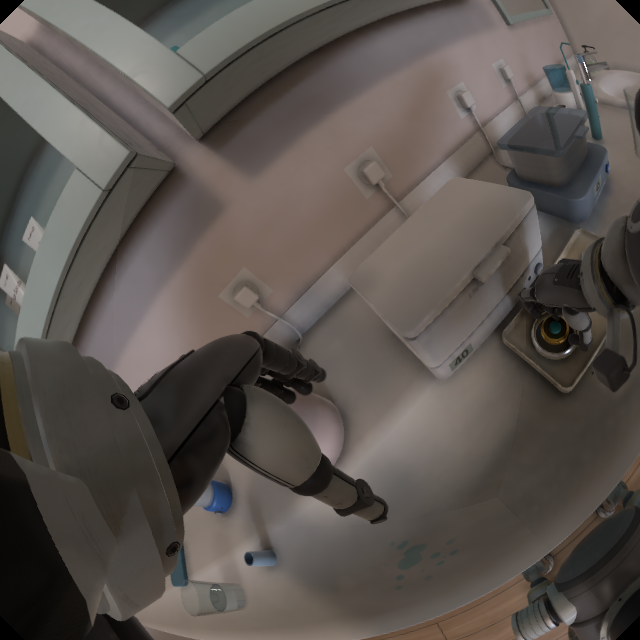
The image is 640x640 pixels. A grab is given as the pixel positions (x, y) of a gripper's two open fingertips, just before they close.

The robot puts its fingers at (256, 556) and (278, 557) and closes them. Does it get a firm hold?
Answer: Yes

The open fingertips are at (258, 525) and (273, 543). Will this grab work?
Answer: No

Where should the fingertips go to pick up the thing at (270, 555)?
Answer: [[259, 540], [274, 575]]

